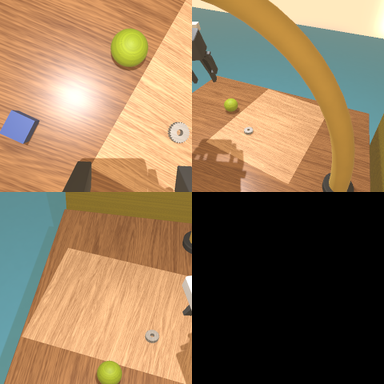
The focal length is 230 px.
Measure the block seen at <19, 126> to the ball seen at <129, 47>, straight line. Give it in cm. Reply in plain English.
It comes to 18.7 cm.

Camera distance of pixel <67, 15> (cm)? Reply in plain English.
Maybe 37.2 cm.

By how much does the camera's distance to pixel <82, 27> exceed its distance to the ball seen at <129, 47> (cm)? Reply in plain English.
Estimated 5.6 cm.

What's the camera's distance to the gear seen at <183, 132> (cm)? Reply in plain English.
35.4 cm.

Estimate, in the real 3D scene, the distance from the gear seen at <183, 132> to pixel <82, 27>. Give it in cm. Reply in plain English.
23.5 cm or so.

